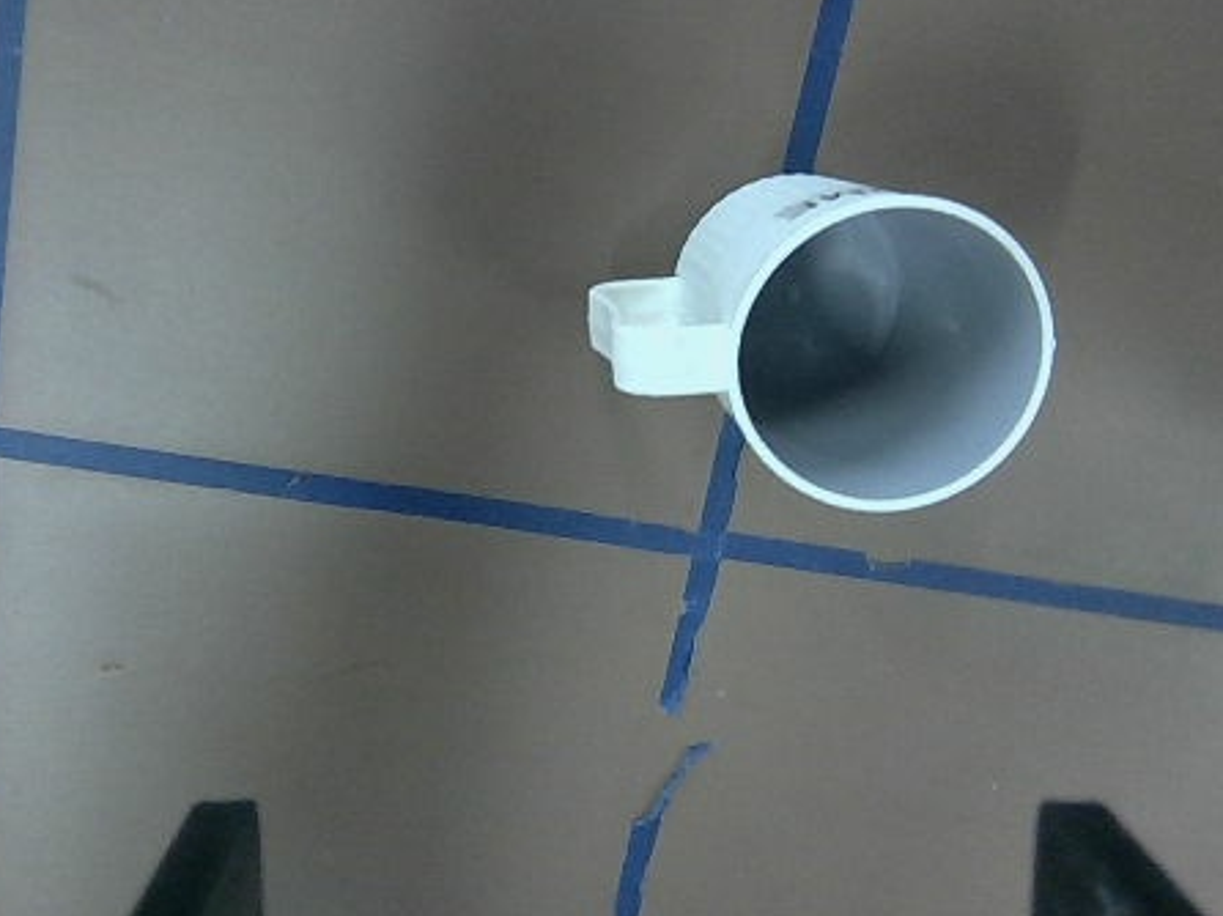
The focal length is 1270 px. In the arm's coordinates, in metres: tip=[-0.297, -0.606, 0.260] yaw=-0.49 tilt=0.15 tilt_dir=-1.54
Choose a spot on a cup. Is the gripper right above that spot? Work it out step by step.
Cup: at (870, 330)
Spot straight below the gripper: (519, 371)
Offset right in the picture ≈ 0.116 m
Offset up in the picture ≈ 0.012 m
Picture right, in the arm's axes = (cos(yaw), sin(yaw)) = (cos(-0.49), sin(-0.49)) = (0.882, -0.471)
Picture up, in the arm's axes = (-sin(yaw), cos(yaw)) = (0.471, 0.882)
Move = offset right × picture right + offset up × picture up = 0.116 × (0.882, -0.471) + 0.012 × (0.471, 0.882) = (0.108, -0.044) m
Target = tip + move = (-0.297, -0.606) + (0.108, -0.044) = (-0.189, -0.650) m
Distance to move = √(0.108² + (-0.044)²) = 0.117 m
Lined up (within 0.02 m)? 0.117 ≥ 0.02, so no
